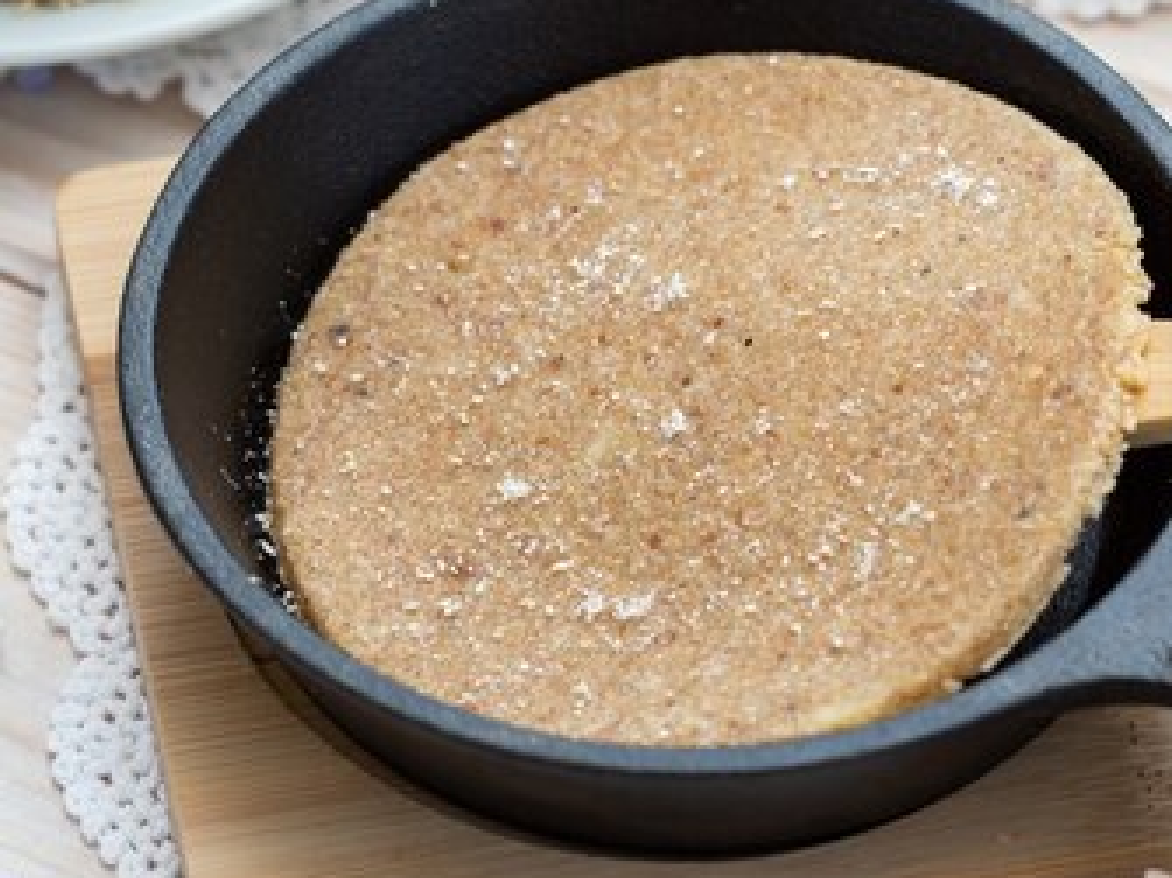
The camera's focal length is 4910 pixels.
Quick one: depth of the golden brown pancake at pixel (715, 404)? Reply in plain English.
It's roughly 28.2 in from the lens.
Would a ruler show the golden brown pancake at pixel (715, 404) as wider than 4 in? Yes or no?
Yes.
